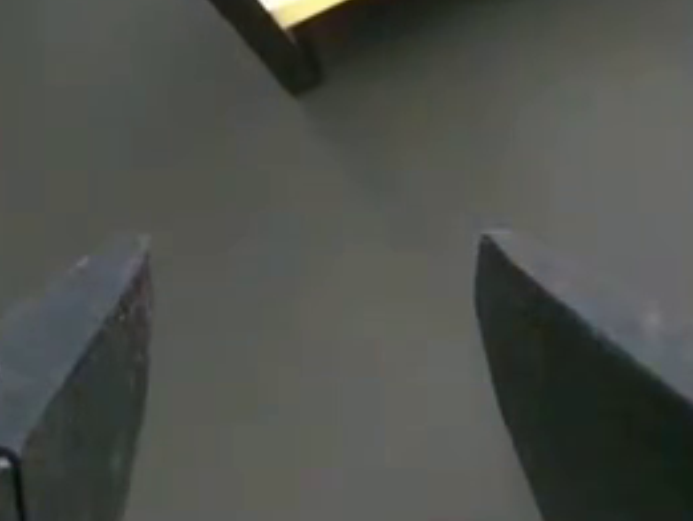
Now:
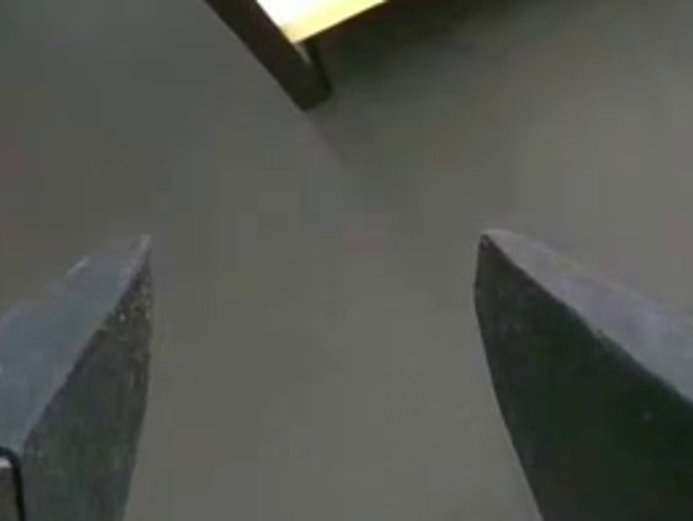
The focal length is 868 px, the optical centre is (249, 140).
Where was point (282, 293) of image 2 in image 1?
[273, 282]
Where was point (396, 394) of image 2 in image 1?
[387, 384]
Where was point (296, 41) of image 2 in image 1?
[286, 26]
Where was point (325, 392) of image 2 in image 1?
[316, 381]
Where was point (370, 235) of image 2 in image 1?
[361, 224]
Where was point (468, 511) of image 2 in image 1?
[459, 500]
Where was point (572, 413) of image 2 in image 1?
on the gripper
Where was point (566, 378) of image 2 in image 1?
on the gripper
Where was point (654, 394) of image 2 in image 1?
on the gripper
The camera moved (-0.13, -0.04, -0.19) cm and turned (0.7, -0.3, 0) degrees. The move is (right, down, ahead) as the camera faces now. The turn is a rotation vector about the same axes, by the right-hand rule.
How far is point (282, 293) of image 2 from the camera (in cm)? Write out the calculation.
Match in image 1: (273, 282)
Lens distortion: small
Corrected for the turn = (273, 282) rotated by (-0.7, 0.3, 0) degrees = (278, 293)
Parallax in x = 278 − 282 = -4 px, too small to triangulate
Depth ≈ 25.7 cm
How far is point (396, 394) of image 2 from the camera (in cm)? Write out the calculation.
Match in image 1: (387, 384)
Lens distortion: small
Corrected for the turn = (387, 384) rotated by (-0.7, 0.3, 0) degrees = (392, 396)
Parallax in x = 392 − 396 = -4 px, too small to triangulate
Depth ≈ 23.3 cm
